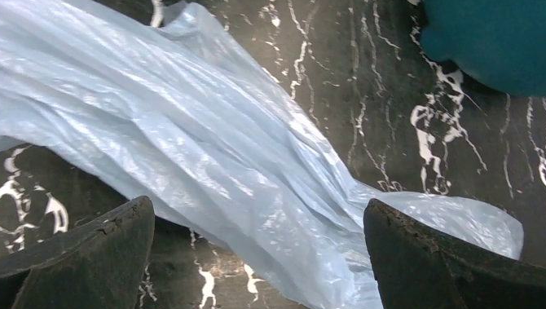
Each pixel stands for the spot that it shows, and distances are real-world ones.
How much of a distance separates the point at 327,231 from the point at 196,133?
10.5 centimetres

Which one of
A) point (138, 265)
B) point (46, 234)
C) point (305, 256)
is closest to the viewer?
point (138, 265)

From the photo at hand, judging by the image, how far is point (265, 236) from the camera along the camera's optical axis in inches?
7.82

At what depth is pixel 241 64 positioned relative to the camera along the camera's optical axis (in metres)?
0.239

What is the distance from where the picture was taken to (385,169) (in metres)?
0.302

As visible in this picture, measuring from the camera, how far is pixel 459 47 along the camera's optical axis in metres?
0.289

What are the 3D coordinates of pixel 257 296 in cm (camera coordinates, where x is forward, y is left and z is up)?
(26.6, 1.2, -10.9)

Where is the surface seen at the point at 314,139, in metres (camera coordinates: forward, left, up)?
(0.231, -0.027, 0.009)

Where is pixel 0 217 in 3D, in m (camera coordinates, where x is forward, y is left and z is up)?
(0.227, 0.182, -0.042)

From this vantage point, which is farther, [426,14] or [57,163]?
[426,14]

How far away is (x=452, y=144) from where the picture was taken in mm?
321

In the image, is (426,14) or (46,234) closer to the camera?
(46,234)

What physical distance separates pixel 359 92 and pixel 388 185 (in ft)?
0.271

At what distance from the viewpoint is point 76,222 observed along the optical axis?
0.238 m

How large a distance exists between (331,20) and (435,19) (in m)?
0.086

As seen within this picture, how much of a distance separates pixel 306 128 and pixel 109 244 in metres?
0.154

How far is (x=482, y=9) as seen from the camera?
25.0 cm

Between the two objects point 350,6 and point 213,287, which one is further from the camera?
point 350,6

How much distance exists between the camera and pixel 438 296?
0.285ft

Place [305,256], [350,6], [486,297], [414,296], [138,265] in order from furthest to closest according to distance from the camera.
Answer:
[350,6], [305,256], [138,265], [414,296], [486,297]

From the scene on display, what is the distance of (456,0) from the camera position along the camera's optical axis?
26.6cm

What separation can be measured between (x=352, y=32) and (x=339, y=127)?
8.4 centimetres

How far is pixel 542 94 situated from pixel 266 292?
0.881 ft
